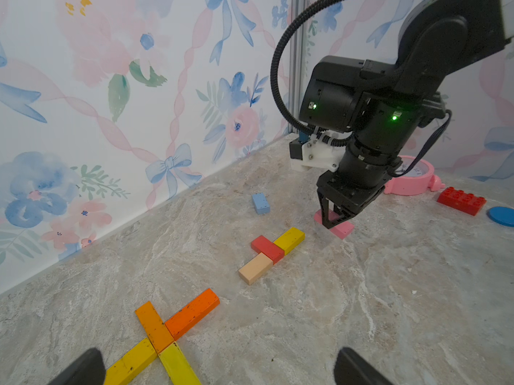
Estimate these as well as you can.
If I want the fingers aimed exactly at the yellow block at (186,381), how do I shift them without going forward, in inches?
1.8 left, 9.0 down
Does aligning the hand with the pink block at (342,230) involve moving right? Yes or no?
Yes.
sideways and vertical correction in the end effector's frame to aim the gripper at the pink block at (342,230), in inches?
8.2 right, 4.6 down
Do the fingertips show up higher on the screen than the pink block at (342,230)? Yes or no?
No.
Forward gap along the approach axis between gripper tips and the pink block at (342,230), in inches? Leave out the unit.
11.9
